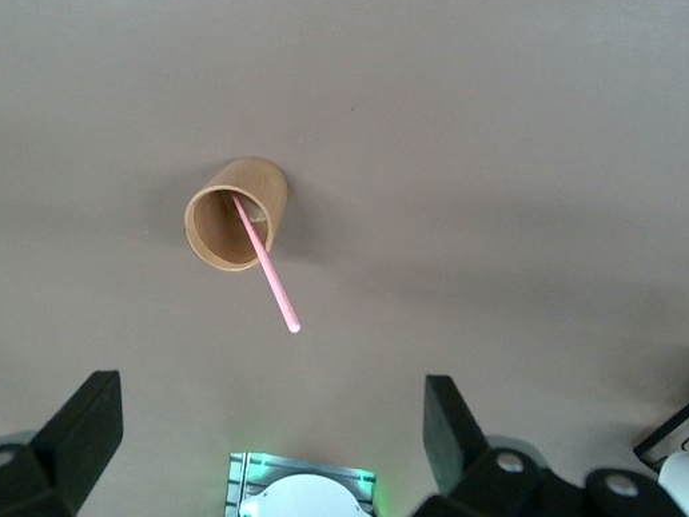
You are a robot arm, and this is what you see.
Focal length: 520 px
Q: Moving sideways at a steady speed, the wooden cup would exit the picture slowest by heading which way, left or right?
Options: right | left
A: right
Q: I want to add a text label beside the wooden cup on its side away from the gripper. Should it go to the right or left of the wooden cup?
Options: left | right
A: left
